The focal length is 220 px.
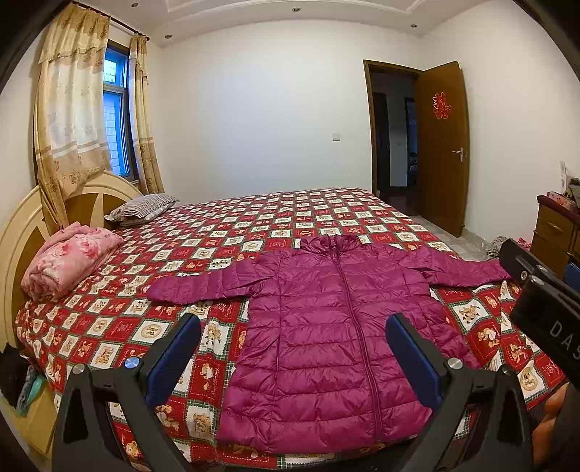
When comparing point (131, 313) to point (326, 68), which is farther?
point (326, 68)

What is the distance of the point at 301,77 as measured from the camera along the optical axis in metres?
1.989

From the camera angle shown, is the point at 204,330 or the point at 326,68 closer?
the point at 204,330

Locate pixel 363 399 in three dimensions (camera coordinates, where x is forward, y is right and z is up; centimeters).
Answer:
(26.6, 10.5, -22.1)

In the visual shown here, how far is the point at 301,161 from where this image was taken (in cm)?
242.1

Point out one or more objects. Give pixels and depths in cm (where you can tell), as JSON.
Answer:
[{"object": "magenta quilted puffer jacket", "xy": [326, 344], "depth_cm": 36.9}, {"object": "bed", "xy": [253, 217], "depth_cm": 114.6}, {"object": "folded pink blanket", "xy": [69, 261]}, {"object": "striped pillow", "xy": [144, 208], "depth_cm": 135.0}]

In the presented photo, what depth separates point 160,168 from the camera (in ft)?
7.232

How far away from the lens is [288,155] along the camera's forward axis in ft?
7.806

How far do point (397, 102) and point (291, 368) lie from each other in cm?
492.0

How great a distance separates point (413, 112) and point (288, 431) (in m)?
5.061

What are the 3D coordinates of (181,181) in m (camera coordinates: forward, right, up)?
(2.366, -1.335, 0.831)

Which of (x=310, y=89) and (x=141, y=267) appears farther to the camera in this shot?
(x=310, y=89)

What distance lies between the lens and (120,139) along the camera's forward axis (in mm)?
1507

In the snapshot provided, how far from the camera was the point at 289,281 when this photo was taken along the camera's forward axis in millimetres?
564

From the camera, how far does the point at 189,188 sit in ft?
7.937

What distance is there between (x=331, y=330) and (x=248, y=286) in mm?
243

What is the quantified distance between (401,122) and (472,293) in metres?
4.539

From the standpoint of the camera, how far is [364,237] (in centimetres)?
80.8
